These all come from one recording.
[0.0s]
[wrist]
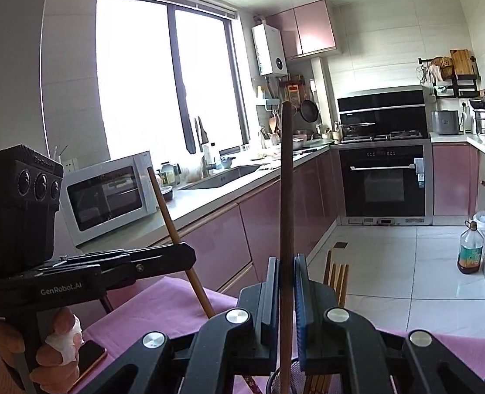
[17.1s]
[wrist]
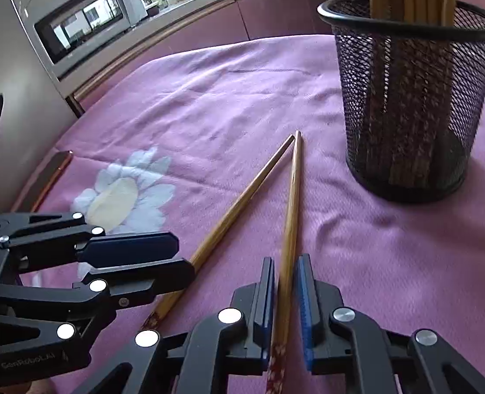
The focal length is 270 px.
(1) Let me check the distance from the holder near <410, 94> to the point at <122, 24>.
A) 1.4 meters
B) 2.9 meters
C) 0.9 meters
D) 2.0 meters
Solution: C
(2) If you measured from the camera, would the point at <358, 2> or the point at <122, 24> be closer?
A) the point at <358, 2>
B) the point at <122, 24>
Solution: A
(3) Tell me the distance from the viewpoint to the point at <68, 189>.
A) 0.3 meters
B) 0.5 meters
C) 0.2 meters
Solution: A
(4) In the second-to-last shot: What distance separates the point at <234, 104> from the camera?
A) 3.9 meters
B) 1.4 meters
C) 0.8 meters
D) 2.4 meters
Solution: D
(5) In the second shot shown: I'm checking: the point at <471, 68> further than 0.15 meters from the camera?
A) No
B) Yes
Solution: A
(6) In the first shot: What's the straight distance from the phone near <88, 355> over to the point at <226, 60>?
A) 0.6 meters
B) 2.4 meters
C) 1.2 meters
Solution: B
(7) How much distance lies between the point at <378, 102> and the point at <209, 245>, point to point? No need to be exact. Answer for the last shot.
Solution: 0.1 meters
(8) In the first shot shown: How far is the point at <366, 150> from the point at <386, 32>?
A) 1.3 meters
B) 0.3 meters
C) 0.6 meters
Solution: A
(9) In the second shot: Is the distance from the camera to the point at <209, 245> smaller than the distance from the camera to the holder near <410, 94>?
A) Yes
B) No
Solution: B
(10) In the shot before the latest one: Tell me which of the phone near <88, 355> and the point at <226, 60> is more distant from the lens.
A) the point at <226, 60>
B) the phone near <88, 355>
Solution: A
